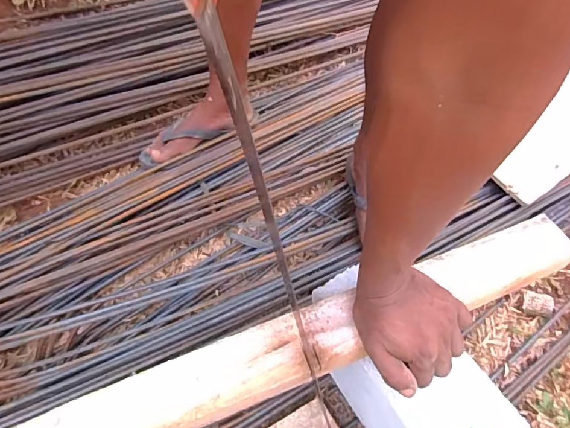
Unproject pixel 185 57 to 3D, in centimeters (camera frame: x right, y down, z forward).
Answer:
(-25.0, -39.3, 101.3)

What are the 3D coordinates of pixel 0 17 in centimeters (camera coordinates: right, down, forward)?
(-73.3, -50.8, 104.6)

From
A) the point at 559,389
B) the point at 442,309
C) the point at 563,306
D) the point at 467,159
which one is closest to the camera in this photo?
the point at 467,159

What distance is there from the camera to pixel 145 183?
30.16 inches

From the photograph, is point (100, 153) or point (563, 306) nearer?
point (563, 306)

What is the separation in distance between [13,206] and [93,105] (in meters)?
0.292

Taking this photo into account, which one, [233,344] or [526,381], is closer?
[233,344]

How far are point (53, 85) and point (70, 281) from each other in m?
0.535

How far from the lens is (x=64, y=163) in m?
0.885

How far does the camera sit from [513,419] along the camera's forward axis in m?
0.390

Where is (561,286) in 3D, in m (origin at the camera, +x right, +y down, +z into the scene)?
(0.491, 0.128, 0.716)

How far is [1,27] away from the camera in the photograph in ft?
3.410

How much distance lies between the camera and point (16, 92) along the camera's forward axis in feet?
3.054

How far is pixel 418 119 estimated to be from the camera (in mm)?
226

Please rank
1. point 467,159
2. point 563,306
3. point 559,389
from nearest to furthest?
point 467,159
point 559,389
point 563,306

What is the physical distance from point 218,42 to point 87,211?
519mm

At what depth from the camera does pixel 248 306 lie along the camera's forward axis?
2.040ft

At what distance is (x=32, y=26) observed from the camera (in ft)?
3.512

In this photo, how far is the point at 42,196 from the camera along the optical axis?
82.6cm

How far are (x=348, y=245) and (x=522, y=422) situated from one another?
0.354m

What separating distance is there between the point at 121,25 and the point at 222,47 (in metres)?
1.003

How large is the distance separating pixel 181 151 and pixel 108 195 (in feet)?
0.508

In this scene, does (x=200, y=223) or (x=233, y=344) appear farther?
(x=200, y=223)
